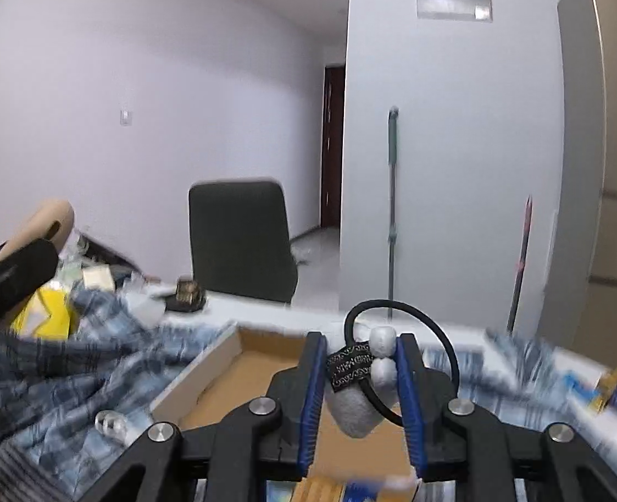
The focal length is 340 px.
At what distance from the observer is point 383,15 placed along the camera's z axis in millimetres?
1205

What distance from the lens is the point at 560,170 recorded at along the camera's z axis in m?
1.051

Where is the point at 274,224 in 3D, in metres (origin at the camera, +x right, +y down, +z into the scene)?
(-0.125, -0.097, 1.223)

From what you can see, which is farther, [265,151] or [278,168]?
[278,168]

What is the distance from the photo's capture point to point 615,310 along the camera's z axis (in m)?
0.671

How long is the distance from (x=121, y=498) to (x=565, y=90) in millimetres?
1531

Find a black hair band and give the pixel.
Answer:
[350, 367]

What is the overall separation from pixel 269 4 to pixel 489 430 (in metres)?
3.405

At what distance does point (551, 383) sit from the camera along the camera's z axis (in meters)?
0.301

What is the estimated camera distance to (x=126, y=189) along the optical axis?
1792 millimetres

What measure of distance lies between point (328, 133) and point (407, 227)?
9.963 feet

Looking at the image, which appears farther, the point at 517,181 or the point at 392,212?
the point at 392,212

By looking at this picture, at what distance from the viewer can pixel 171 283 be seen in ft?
7.309

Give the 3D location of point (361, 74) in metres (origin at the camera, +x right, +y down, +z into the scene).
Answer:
(0.209, -0.773, 1.322)

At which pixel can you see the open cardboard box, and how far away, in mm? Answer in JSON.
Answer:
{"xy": [226, 377], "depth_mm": 379}

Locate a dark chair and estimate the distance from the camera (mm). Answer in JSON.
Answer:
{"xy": [242, 241], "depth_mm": 1209}

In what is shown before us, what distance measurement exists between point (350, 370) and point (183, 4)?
2580mm

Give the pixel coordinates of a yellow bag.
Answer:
[46, 318]

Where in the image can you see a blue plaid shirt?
(71,360)

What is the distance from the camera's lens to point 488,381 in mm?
313

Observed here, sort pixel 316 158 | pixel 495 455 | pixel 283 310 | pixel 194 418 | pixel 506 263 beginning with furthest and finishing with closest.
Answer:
pixel 316 158
pixel 506 263
pixel 283 310
pixel 194 418
pixel 495 455

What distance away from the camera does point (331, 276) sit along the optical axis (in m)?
2.934
